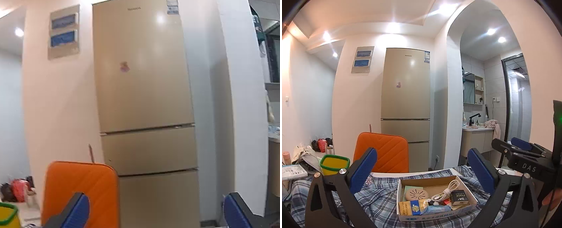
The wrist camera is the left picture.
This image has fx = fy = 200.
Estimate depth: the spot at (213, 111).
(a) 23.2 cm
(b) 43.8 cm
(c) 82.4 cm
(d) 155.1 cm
d
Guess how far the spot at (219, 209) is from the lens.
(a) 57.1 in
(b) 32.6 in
a
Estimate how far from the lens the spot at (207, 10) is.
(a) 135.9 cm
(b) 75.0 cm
a
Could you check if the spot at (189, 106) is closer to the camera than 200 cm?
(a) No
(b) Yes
b
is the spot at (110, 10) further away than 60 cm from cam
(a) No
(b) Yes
b
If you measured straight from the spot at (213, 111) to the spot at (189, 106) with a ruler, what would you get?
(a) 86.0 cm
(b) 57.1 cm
b
